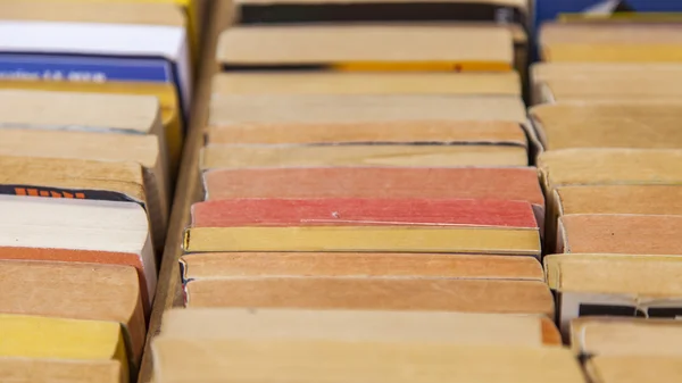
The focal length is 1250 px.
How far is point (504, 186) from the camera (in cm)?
40.0
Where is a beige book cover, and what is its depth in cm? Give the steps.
Location: (363, 325)
Endpoints: (165, 322), (557, 332)
Apparent size = √((557 − 165)² + (332 − 322)²) = 392 px
Actual size ≈ 11.0 cm
Distance from the camera = focal length × actual size / apparent size = 1250 × 11.0 / 392 = 35.1 cm
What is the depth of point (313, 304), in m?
0.364
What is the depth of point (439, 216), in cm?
38.4
